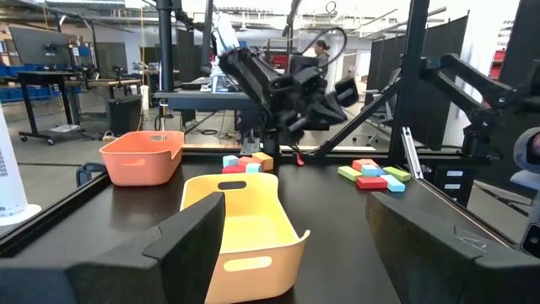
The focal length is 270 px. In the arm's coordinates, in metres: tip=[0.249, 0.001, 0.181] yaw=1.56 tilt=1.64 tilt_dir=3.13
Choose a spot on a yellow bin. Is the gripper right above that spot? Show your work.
Yellow bin: pixel (245, 223)
Spot straight below the gripper: below the picture
Offset right in the picture ≈ -0.049 m
Offset up in the picture ≈ 0.304 m
Picture right, in the arm's axes = (cos(yaw), sin(yaw)) = (cos(1.56), sin(1.56)) = (0.011, 1.000)
Picture up, in the arm's axes = (-sin(yaw), cos(yaw)) = (-1.000, 0.011)
Move = offset right × picture right + offset up × picture up = -0.049 × (0.011, 1.000) + 0.304 × (-1.000, 0.011) = (-0.305, -0.046) m
New position = tip + move = (0.249, 0.001) + (-0.305, -0.046) = (-0.056, -0.045) m
Length of the move = √((-0.305)² + (-0.046)²) = 0.308 m
Lined up (within 0.02 m)? 0.308 ≥ 0.02, so no
